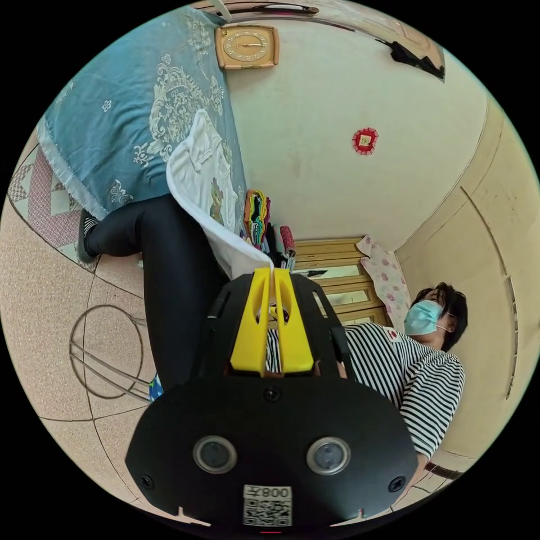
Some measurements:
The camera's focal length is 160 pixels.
Operator: What's the range from the camera to the point at column 374, row 307? (Unit: feet) Just the number.
Robot: 7.2
Operator: Which is closer: the point at column 358, row 143, the point at column 335, row 212?
Robot: point at column 358, row 143
Operator: Can you tell me which is farther away, the point at column 345, row 178 or the point at column 302, row 143?
Robot: point at column 345, row 178
Operator: For this image, determine the depth of the point at column 364, row 262. (Unit: feet) Just the number.
Robot: 7.9
Operator: i need the depth for the point at column 287, row 212
(Unit: feet) Just the number.
Robot: 6.9
Operator: Tell me the distance between the point at column 345, row 178 and the point at column 358, row 143. (Unit: feet) Just the number.
Robot: 1.6
